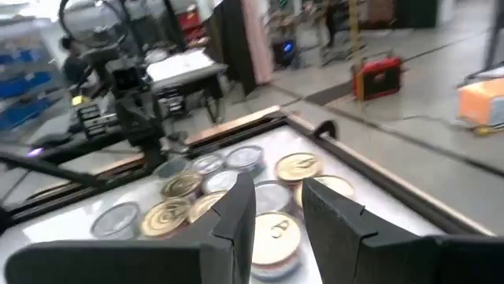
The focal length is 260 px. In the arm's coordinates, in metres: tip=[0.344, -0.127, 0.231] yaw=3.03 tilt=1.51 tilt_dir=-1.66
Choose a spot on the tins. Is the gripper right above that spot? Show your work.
Tins: pixel (276, 232)
Spot straight below the gripper: below the image
Error right in the image ≈ -0.024 m
Error up in the image ≈ 0.174 m
Image right, in the arm's axes = (cos(yaw), sin(yaw)) = (cos(3.03), sin(3.03)) = (-0.994, 0.111)
Image up, in the arm's axes = (-sin(yaw), cos(yaw)) = (-0.111, -0.994)
Move = error right * image right + error up * image up = -0.024 * (-0.994, 0.111) + 0.174 * (-0.111, -0.994) = (0.005, -0.176) m
New position = tip + move = (0.344, -0.127) + (0.005, -0.176) = (0.349, -0.303) m
Length of the move = sqrt(0.005^2 + (-0.176)^2) = 0.176 m
Lined up (within 0.02 m)? 0.176 >= 0.02, so no
